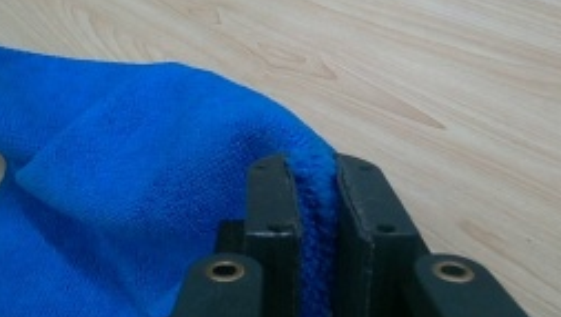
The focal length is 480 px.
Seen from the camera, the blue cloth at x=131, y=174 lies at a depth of 17 cm.
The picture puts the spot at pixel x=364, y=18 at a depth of 34 cm.
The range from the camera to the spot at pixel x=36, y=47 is 33 cm.
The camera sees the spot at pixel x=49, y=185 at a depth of 19 cm.
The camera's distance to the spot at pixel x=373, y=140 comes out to 26 cm.
